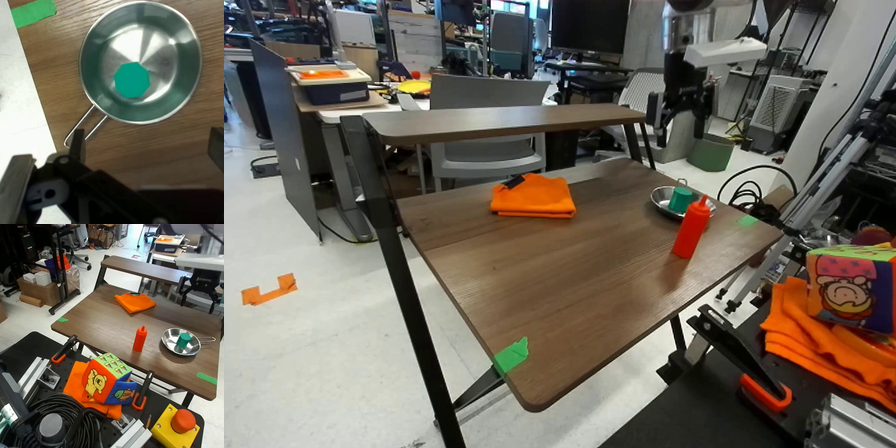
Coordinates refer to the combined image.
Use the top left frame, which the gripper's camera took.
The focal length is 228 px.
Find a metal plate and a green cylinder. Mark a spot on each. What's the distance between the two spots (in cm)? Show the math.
Metal plate: pixel (138, 46), depth ≈ 28.2 cm
Green cylinder: pixel (132, 80), depth ≈ 29.1 cm
Offset across the image ≈ 4.1 cm
Depth offset = 29.1 - 28.2 = 0.9 cm
Total distance = √(offset across the image² + depth offset²) = √(4.1² + 0.9²) = 4.2 cm
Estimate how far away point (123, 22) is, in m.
0.272
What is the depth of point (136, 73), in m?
0.288
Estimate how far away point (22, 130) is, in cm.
113.8
